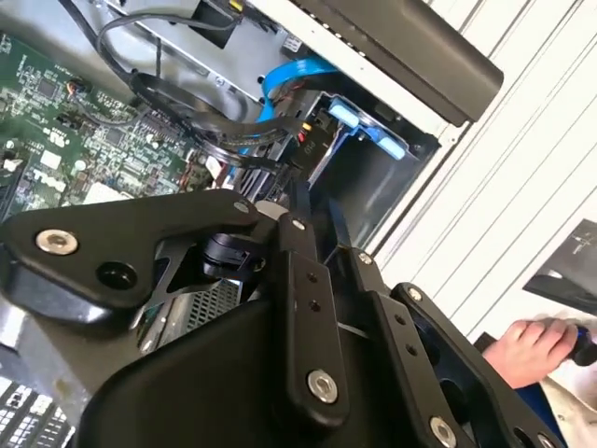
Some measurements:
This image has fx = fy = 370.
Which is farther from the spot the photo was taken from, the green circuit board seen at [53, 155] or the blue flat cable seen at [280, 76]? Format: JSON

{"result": "green circuit board"}

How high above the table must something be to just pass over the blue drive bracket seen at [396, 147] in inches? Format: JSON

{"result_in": 6}

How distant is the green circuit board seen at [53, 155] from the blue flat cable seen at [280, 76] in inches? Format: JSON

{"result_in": 9}

